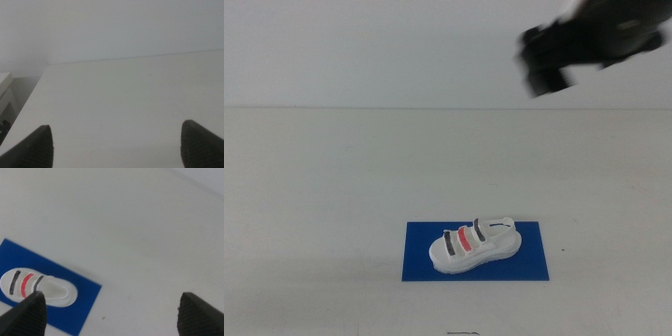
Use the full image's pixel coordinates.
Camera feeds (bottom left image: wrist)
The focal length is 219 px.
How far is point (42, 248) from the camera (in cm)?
41.7
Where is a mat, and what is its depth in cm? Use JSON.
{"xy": [86, 294], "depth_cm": 41.5}
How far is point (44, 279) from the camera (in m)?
0.381
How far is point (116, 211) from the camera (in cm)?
45.9
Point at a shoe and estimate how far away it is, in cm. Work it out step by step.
Position in the image: (35, 286)
Edge pixels: (0, 282), (77, 291)
Span in the image = sqrt((77 - 0)**2 + (291 - 282)**2) = 78 px
True span ~ 13.6 cm
Distance from the camera = focal length * true span / span in the image = 219 * 13.6 / 78 = 38.2 cm
